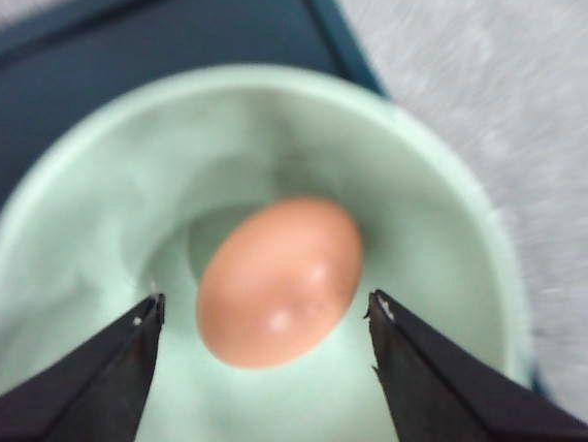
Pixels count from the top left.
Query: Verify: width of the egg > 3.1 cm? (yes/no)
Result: yes
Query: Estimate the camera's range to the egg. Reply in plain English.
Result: It's about 13.7 cm away.
